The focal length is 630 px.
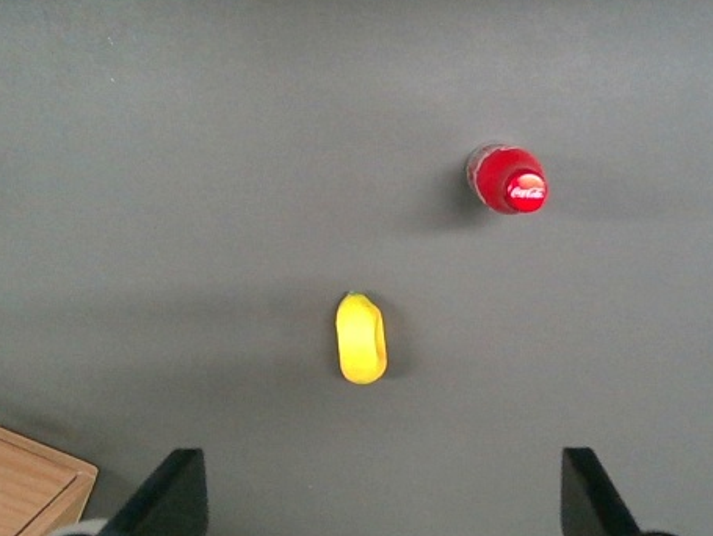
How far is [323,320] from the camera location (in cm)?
61.1

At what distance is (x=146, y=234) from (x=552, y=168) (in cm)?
38.3

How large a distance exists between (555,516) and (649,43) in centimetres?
50.3

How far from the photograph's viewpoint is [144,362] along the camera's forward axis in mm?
634

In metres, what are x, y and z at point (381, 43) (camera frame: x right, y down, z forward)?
(0.022, -0.198, 0.542)

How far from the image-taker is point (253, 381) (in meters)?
0.63

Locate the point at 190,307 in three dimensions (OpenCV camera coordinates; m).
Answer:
(-0.157, 0.038, 0.614)

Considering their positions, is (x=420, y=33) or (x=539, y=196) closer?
(x=539, y=196)

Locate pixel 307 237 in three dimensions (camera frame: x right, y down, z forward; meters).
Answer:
(-0.045, -0.029, 0.589)

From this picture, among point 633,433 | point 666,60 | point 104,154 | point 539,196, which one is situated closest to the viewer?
point 539,196

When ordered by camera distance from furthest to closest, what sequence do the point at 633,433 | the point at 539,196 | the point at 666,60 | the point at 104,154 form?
the point at 633,433
the point at 104,154
the point at 666,60
the point at 539,196

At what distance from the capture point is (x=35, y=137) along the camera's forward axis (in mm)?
581

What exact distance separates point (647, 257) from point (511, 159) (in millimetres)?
213

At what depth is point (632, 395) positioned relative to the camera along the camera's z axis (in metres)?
0.61

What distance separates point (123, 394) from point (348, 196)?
29.9 centimetres

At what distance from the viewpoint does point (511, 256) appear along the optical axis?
58.1 centimetres

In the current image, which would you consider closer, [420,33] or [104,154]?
[420,33]

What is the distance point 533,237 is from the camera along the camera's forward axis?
0.57 meters

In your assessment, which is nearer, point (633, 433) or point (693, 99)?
point (693, 99)

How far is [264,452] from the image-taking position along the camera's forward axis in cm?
65.0

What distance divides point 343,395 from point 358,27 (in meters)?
0.35

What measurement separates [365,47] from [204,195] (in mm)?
198

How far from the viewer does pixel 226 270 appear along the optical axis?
602mm
